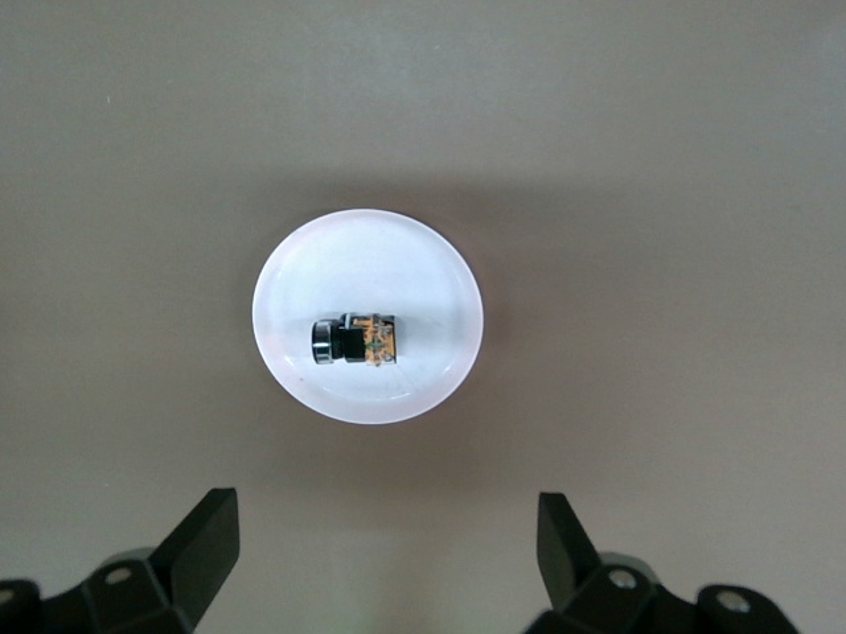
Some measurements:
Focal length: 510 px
fingertip aim correction toward the plate located at (423,278): Right: 0.4 inches; up: 2.5 inches.
the switch located at (356,341) offset from gripper (L/R): Left: 1.7 inches.
the switch located at (356,341) observed depth: 15.9 inches.
